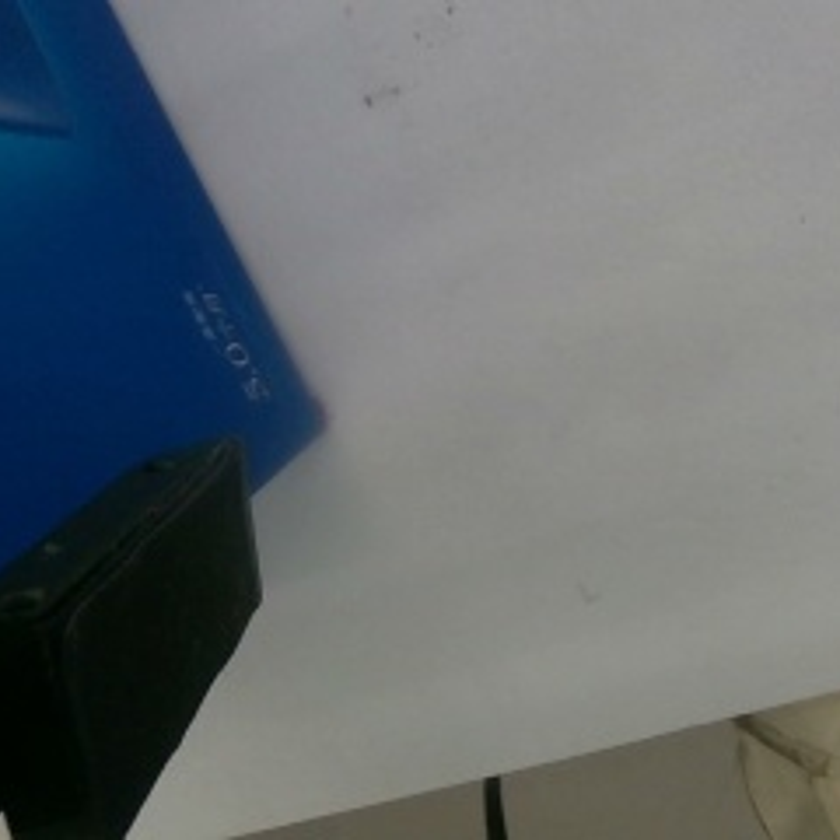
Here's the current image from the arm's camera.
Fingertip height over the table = 0.115 metres
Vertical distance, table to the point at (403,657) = 0.000 metres
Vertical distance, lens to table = 0.220 metres
